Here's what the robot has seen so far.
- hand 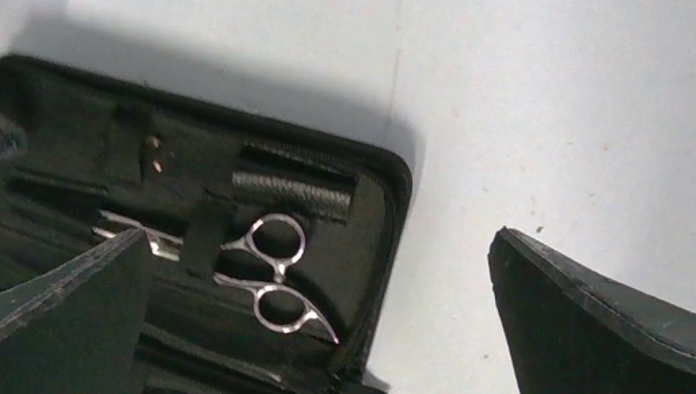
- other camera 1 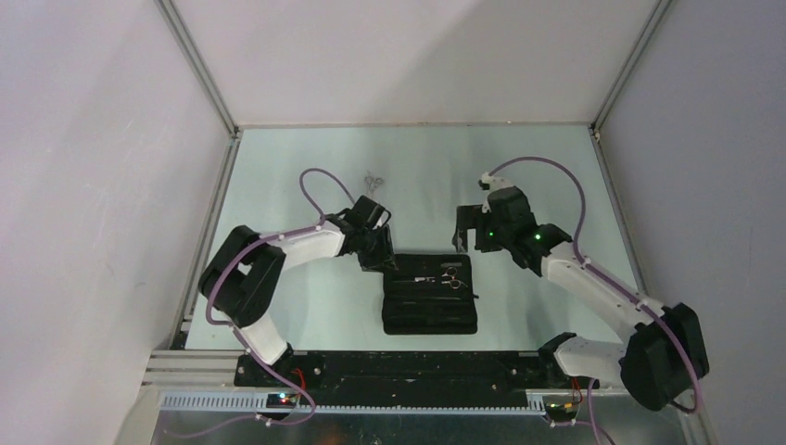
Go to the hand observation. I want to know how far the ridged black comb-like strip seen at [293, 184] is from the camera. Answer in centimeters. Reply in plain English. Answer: The camera sees the ridged black comb-like strip seen at [293, 184] at a depth of 26.0 centimeters.
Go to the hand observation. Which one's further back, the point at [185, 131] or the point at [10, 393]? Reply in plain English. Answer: Ranking the point at [185, 131] and the point at [10, 393] by depth, the farther comes out as the point at [185, 131].
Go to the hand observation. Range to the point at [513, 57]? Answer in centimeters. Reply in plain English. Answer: The distance between the lens and the point at [513, 57] is 24.3 centimeters.
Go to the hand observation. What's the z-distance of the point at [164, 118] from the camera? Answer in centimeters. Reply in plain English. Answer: The estimated depth of the point at [164, 118] from the camera is 26.7 centimeters.
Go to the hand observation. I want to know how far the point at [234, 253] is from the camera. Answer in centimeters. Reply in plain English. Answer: The depth of the point at [234, 253] is 27.0 centimeters.
